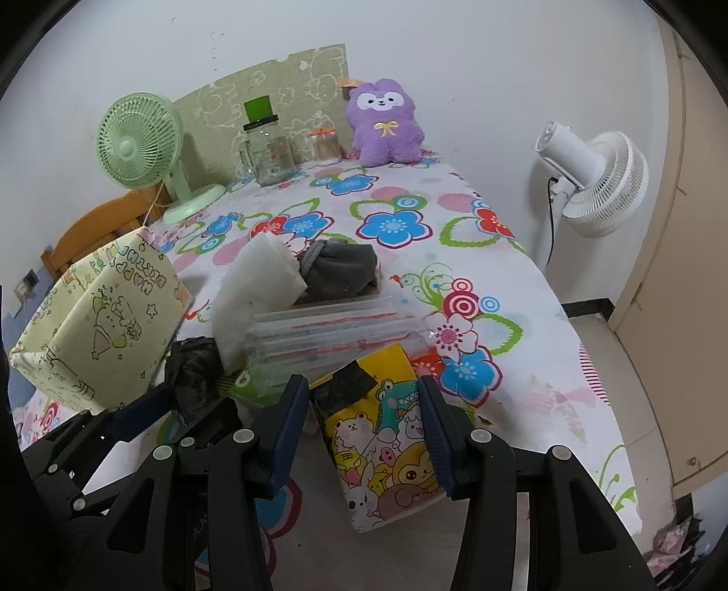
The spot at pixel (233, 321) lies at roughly 0.175 m from the camera.
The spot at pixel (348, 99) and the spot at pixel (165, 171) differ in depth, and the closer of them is the spot at pixel (165, 171).
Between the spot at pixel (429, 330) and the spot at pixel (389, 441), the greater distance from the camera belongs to the spot at pixel (429, 330).
